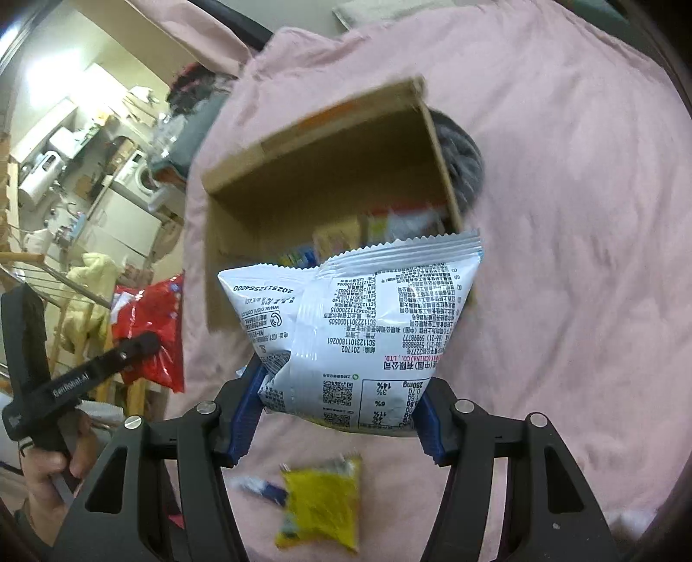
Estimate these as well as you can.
- farther from lens, the grey sock located at [463, 160] or the yellow packet located at [320, 502]: The grey sock
- range delta point [311, 338] minus point [443, 461]: 2.4 cm
- real distance point [257, 178] to the yellow packet located at [320, 502]: 34.8 cm
- camera-to-point [462, 288] distance: 8.1 cm
- point [334, 451] depth from viewpoint: 23.4 cm
- d(the grey sock located at [463, 160], point [334, 451]): 35.1 cm
